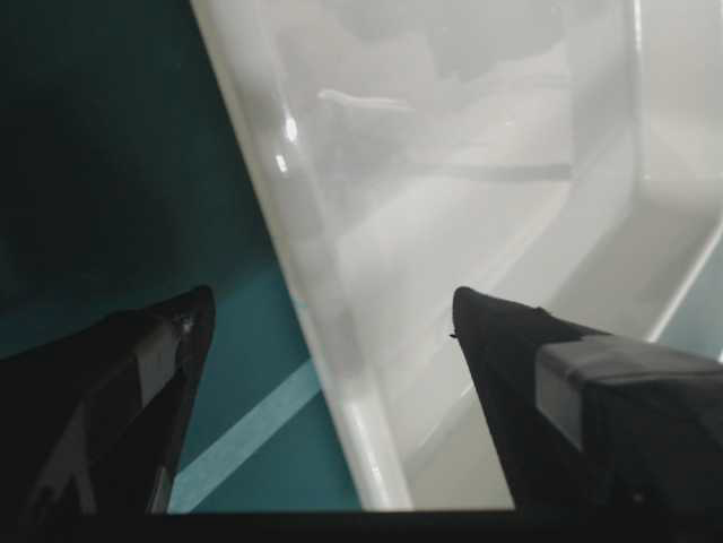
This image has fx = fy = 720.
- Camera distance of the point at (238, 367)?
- 7.1 inches
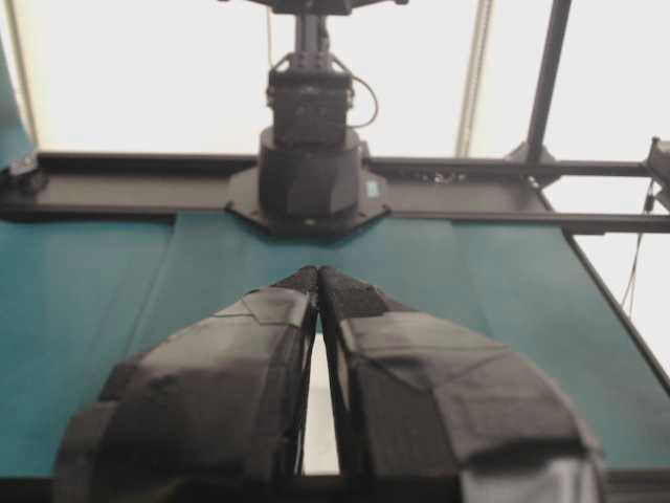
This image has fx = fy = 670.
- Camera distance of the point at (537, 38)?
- 50.8 inches
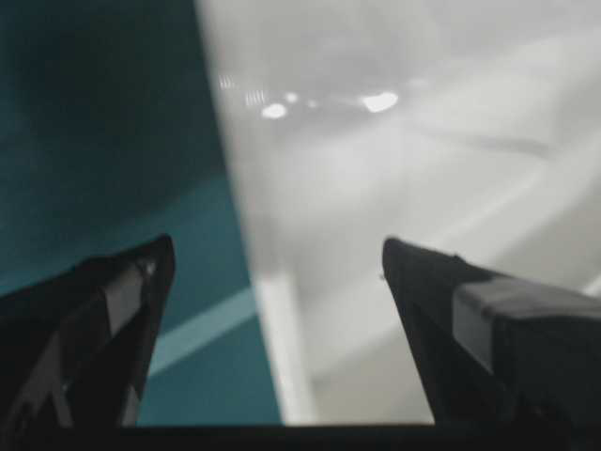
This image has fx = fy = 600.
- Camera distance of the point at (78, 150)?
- 6.2 inches
